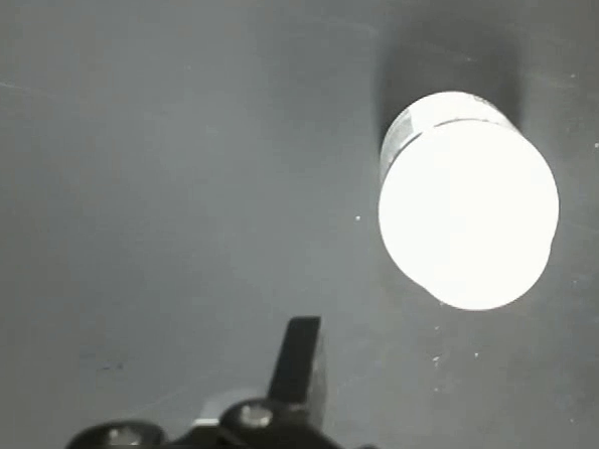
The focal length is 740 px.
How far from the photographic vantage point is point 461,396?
0.331m

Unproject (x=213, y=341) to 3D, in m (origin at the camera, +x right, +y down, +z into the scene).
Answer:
(-0.037, 0.053, 0.334)

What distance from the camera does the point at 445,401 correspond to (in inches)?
13.08

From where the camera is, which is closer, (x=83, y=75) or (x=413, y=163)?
(x=413, y=163)

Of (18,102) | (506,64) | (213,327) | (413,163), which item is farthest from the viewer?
(213,327)

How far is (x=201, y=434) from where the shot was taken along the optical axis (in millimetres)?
118

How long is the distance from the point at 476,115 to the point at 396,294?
0.345 ft

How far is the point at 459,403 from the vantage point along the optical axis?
332 mm

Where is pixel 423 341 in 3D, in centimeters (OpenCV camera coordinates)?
(5.5, 5.3, 32.4)

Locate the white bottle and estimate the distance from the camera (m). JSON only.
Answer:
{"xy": [469, 206], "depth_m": 0.216}

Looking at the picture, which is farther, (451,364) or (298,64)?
(451,364)

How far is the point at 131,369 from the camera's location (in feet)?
1.121

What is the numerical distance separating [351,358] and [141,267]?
3.92 inches

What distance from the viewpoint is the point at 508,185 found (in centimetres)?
21.5

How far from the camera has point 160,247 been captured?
0.322 meters

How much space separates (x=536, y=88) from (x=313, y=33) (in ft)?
0.293

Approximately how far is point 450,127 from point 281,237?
11.0 centimetres

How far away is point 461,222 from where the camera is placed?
215 millimetres
